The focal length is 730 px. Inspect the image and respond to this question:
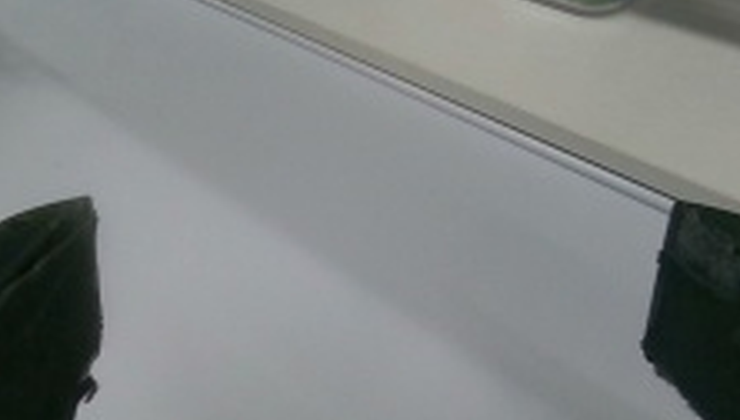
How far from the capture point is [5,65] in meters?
0.32

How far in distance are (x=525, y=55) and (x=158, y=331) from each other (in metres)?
0.17

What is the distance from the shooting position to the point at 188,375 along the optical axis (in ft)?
0.66

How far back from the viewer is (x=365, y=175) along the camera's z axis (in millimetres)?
258

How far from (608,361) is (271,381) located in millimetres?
91

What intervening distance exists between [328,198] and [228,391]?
0.08m

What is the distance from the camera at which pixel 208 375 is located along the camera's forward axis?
0.657ft

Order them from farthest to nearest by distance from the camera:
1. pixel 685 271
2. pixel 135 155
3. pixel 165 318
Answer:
pixel 135 155 → pixel 165 318 → pixel 685 271

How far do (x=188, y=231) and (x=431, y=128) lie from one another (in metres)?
0.10

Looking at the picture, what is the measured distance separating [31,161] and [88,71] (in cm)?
6.3

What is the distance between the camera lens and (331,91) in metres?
0.29

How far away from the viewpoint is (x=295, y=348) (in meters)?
0.21

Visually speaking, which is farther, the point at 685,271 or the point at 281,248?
the point at 281,248

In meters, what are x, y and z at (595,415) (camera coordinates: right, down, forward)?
(0.056, 0.052, 0.189)

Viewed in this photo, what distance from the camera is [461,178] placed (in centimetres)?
25.5

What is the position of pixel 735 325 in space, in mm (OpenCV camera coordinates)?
(41, 13, 87)

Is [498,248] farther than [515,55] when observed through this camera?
No

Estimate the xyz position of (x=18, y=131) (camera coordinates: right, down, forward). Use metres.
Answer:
(-0.145, -0.032, 0.286)

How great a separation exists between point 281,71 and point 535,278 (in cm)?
14.6

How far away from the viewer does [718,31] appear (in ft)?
0.93

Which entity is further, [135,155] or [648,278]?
[135,155]

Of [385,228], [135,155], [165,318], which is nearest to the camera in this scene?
[165,318]

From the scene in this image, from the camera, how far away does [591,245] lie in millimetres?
230
